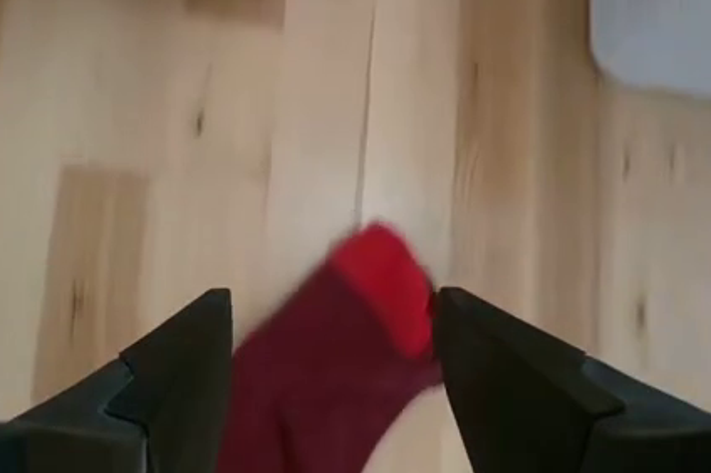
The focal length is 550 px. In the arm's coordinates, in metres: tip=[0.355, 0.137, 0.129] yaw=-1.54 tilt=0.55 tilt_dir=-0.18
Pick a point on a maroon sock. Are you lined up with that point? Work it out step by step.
Maroon sock: pixel (332, 366)
Going straight down, the gripper lands at: (265, 317)
Offset right in the image ~ 0.030 m
Offset up in the image ~ -0.021 m
Image right, in the arm's axes = (cos(yaw), sin(yaw)) = (cos(-1.54), sin(-1.54)) = (0.031, -1.000)
Image up, in the arm's axes = (-sin(yaw), cos(yaw)) = (1.000, 0.031)
Move = offset right * image right + offset up * image up = 0.030 * (0.031, -1.000) + (-0.021) * (1.000, 0.031) = (-0.020, -0.031) m
Goal = tip + move = (0.355, 0.137) + (-0.020, -0.031) = (0.335, 0.106) m
Length of the move = sqrt((-0.020)**2 + (-0.031)**2) = 0.037 m
Lined up (within 0.02 m)? 0.037 >= 0.02, so no
